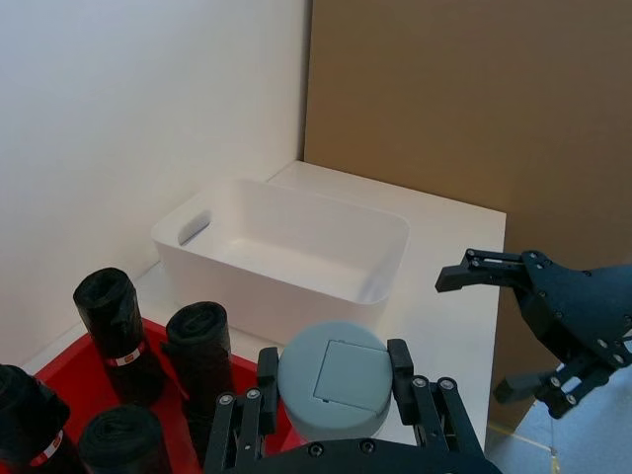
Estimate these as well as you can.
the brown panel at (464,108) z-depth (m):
0.769
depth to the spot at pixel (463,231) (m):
0.745
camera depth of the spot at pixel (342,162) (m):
0.928
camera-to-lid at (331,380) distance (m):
0.166
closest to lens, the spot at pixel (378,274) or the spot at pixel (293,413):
spot at pixel (293,413)
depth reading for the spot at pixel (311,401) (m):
0.163
